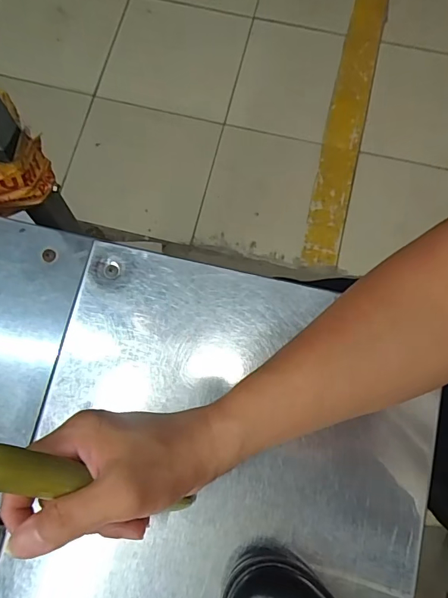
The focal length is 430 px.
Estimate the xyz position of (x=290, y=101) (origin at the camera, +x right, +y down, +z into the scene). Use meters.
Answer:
(0.191, -0.570, 1.336)

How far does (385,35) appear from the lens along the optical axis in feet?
4.519

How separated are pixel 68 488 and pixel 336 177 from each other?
119.2 cm

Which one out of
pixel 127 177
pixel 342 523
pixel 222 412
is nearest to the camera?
pixel 222 412

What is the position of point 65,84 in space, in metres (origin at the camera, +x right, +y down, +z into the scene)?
(-0.461, -0.610, 1.301)

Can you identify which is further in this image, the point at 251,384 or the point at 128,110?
the point at 128,110

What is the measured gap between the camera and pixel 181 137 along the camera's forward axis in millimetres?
1283

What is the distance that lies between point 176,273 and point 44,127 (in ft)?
4.051

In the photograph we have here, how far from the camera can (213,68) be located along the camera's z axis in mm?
1415

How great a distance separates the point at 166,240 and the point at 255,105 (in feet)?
1.597

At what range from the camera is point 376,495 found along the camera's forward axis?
1.018 ft

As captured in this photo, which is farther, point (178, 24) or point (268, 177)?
point (178, 24)

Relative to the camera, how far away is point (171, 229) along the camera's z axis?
1.210 meters

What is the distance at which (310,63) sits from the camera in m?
1.399

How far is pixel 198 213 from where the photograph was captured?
1.220 m

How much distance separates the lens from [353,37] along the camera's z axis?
4.618 ft

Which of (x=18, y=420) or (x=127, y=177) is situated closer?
(x=18, y=420)

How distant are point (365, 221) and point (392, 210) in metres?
0.085

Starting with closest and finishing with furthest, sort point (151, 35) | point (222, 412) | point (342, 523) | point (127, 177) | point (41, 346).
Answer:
point (222, 412) → point (342, 523) → point (41, 346) → point (127, 177) → point (151, 35)

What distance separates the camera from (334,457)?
317 millimetres

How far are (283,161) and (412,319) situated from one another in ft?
3.565

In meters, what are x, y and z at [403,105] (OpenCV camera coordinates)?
(0.521, -0.555, 1.341)

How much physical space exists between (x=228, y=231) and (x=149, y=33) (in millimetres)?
689
